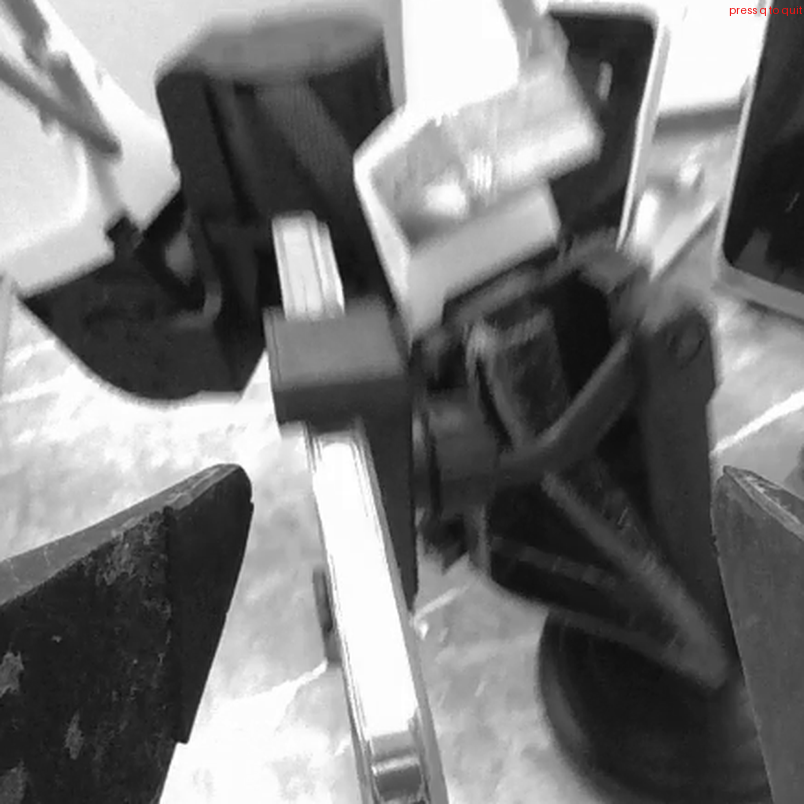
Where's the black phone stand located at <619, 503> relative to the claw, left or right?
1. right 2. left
1
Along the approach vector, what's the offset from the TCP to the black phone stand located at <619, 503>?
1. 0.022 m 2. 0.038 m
2
